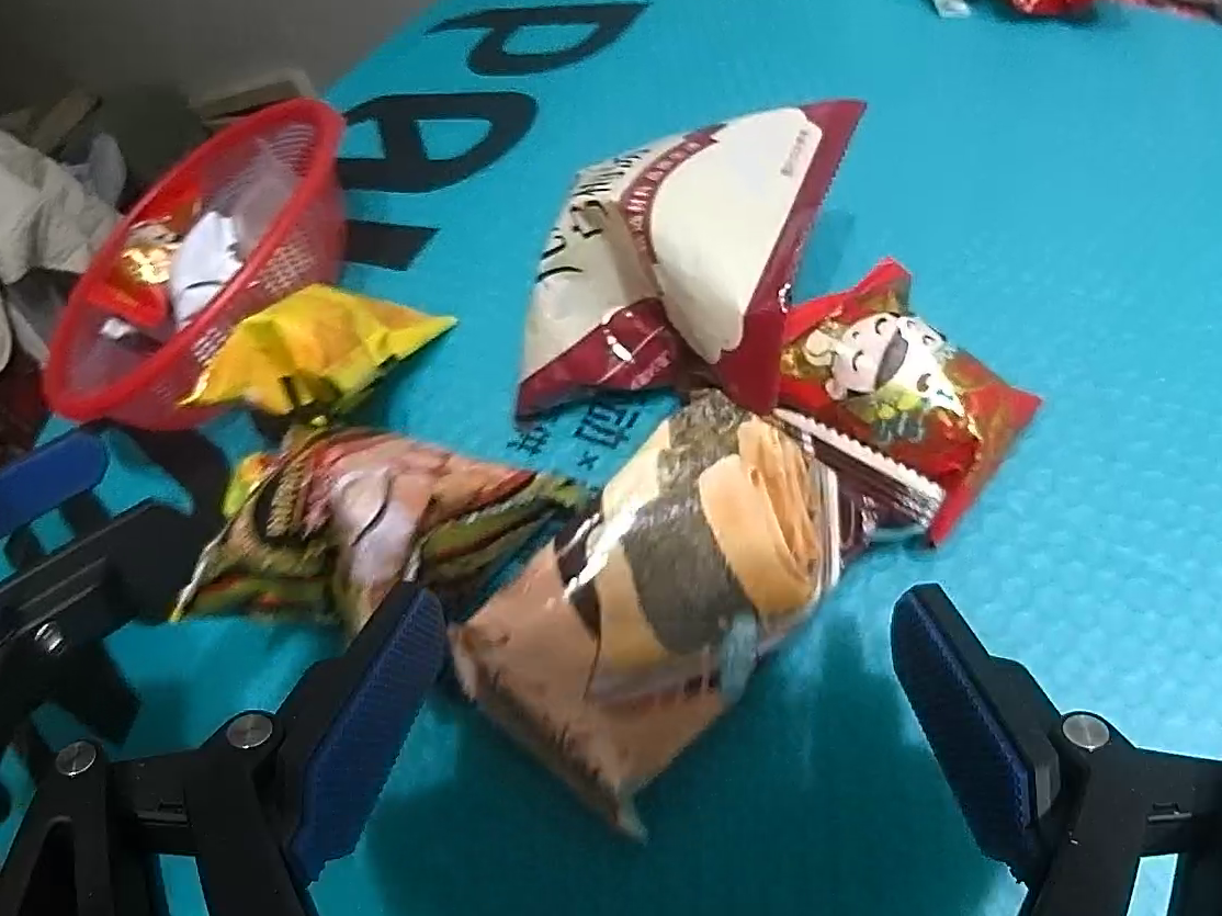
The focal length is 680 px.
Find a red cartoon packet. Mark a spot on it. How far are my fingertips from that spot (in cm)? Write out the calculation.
Where the fingertips would meet: at (674, 592), depth: about 12.9 cm
Red cartoon packet: at (892, 406), depth: about 13.9 cm
Ahead = object depth - fingertip depth = 13.9 - 12.9 = 1.0 cm
Right of the fingertips: about 4.7 cm
Down from the fingertips: about -3.7 cm
Total distance = sqrt(ahead^2 + right^2 + down^2) = sqrt(1.0^2 + 4.7^2 + (-3.7)^2) = 6.1 cm
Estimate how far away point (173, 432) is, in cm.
24.1
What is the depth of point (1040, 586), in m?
0.136
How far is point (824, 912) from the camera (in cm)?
10.9
